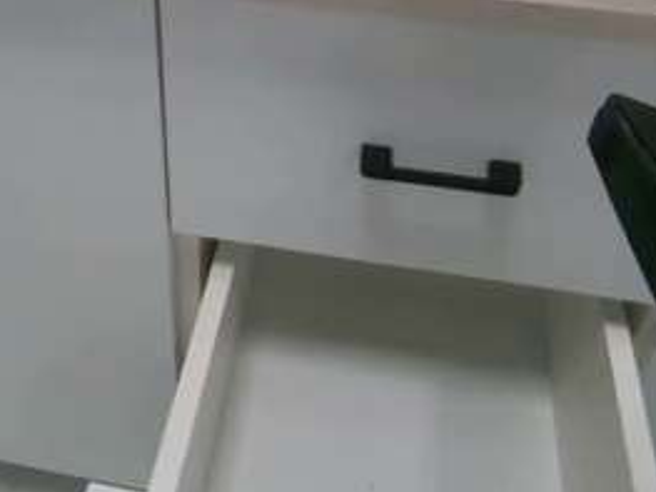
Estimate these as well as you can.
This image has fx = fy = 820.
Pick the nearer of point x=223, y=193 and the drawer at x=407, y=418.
point x=223, y=193

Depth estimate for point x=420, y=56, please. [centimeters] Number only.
49.2

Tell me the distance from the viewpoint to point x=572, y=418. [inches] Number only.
28.2

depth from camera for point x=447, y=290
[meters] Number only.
0.840

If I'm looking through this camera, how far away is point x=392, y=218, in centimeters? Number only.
59.0

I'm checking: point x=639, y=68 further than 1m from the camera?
no

